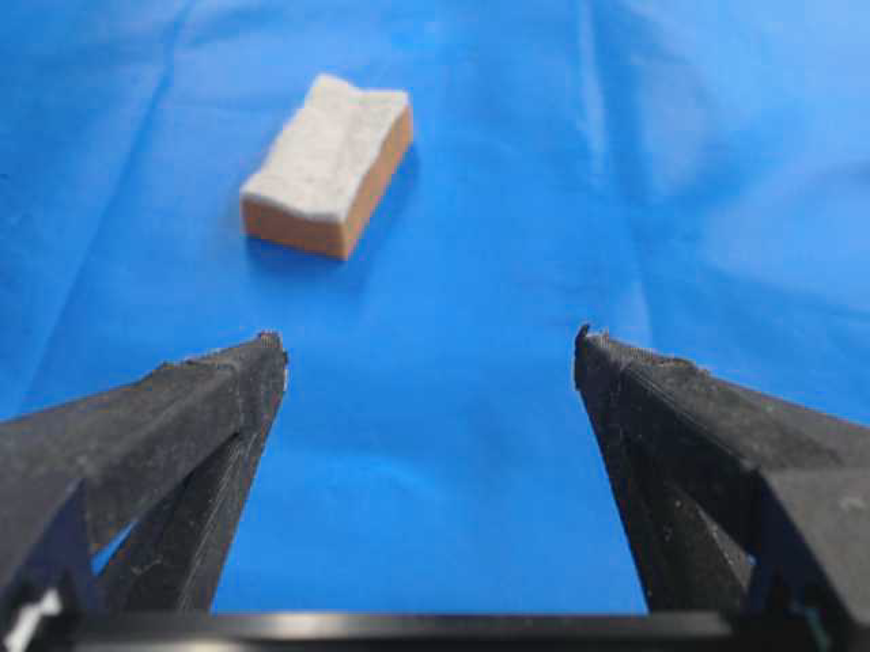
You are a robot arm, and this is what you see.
<question>I'm curious how wide the sponge is. Answer in m. Digits only.</question>
<answer>0.063</answer>
<question>I'd like the distance from the camera to the sponge. Answer in m. Digits only.</question>
<answer>0.441</answer>
